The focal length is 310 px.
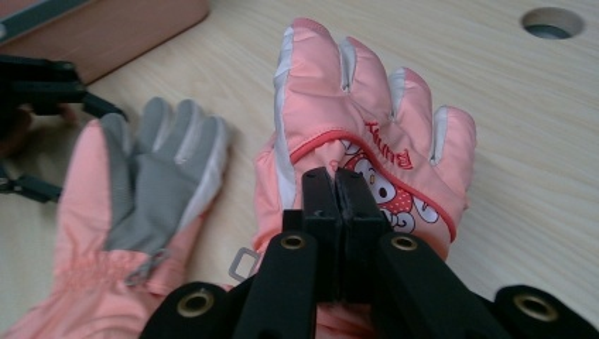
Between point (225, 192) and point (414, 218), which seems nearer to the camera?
point (414, 218)

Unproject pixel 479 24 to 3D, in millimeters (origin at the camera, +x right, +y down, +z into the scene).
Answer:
(173, -139, 292)

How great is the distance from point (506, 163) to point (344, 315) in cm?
19.4

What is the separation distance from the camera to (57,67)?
0.872 feet

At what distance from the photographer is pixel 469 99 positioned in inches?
9.81

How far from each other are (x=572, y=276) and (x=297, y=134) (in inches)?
7.09

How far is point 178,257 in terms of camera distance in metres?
0.205

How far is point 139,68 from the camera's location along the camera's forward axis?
35.3 centimetres

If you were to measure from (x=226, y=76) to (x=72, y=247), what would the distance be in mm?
201

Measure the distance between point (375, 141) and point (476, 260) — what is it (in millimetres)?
118

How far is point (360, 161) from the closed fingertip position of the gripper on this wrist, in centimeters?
1.8

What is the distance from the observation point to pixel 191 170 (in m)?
0.236

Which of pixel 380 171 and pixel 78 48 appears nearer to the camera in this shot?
pixel 380 171

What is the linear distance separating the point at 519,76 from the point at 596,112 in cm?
5.7

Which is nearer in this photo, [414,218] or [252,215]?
[414,218]

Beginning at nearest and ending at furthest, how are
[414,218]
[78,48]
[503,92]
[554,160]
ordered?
1. [414,218]
2. [554,160]
3. [503,92]
4. [78,48]

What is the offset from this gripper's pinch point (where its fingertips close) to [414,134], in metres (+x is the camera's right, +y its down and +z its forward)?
(0.046, -0.023, 0.033)

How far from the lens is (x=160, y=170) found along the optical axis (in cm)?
23.0

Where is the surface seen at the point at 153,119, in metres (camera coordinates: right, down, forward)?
(-0.123, -0.042, 0.259)

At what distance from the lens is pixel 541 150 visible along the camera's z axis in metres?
0.214

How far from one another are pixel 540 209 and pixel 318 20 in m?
0.275

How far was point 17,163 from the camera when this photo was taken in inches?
12.00

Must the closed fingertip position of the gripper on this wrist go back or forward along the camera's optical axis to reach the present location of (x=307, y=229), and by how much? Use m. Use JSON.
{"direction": "back", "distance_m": 0.037}

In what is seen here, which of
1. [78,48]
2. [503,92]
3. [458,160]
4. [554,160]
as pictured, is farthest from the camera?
[78,48]

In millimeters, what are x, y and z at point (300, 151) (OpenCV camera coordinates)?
(0, -6, 112)

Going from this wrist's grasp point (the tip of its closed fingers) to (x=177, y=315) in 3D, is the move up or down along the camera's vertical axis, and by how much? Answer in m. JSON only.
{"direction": "down", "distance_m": 0.018}

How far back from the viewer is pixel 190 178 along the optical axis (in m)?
0.232
